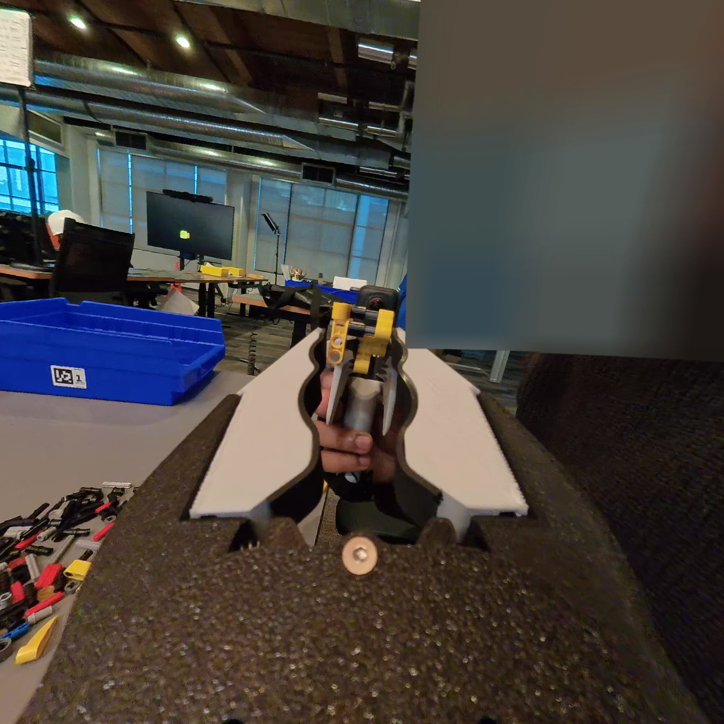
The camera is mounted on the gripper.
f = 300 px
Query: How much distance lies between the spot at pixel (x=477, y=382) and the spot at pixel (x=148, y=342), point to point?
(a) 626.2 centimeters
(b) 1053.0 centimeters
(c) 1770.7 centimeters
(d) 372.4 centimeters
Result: (d)
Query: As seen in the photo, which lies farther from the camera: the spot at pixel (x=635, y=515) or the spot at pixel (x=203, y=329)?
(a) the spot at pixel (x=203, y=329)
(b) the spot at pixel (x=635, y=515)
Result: (a)
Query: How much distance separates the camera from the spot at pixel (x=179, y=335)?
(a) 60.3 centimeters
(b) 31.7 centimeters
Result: (a)
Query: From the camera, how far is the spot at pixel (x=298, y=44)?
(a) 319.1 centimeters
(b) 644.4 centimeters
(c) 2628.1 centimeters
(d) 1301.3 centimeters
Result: (a)
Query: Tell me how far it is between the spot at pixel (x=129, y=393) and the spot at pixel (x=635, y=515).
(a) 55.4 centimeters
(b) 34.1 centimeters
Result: (a)
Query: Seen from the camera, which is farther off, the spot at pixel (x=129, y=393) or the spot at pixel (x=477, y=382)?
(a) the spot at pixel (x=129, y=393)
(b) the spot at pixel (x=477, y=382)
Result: (b)
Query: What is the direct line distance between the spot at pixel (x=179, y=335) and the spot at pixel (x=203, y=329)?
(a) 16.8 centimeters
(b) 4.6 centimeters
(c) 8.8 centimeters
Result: (b)
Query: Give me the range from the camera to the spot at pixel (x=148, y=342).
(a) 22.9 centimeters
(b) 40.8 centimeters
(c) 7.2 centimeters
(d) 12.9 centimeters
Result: (b)
